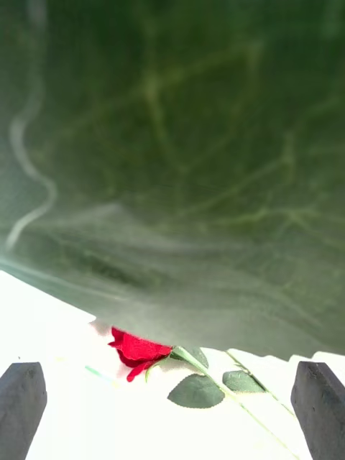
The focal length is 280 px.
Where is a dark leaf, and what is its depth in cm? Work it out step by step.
Pixel: (194, 390)
Opposite edges: (185, 406), (211, 381)
Size in the image = sqrt((211 - 185)^2 + (406 - 381)^2) = 36 px
Physical size: about 3.8 cm
Distance from the camera = focal length * physical size / size in the image = 280 * 3.8 / 36 = 29.6 cm
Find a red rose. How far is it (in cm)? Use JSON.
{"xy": [140, 355], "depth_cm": 25.5}
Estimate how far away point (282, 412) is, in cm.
29.6
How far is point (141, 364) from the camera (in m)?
0.27
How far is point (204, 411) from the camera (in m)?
0.27
